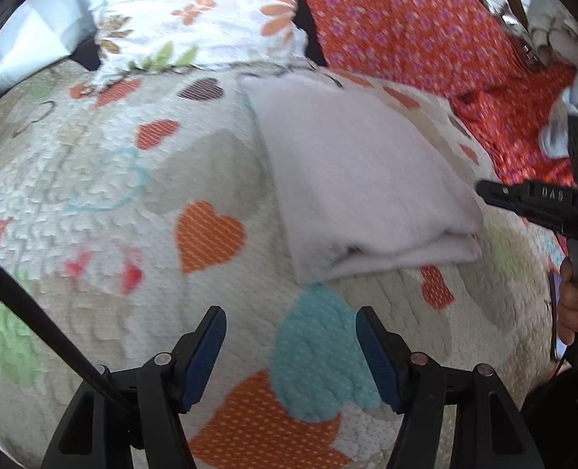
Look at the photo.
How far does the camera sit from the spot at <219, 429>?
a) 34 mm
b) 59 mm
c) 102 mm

c

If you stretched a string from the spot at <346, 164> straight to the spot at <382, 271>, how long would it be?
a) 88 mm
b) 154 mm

a

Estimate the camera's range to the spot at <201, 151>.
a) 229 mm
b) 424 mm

a

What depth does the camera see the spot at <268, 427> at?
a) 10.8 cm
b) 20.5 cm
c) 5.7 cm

a

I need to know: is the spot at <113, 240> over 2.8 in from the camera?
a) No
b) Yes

b

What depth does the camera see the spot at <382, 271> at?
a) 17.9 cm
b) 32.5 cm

a

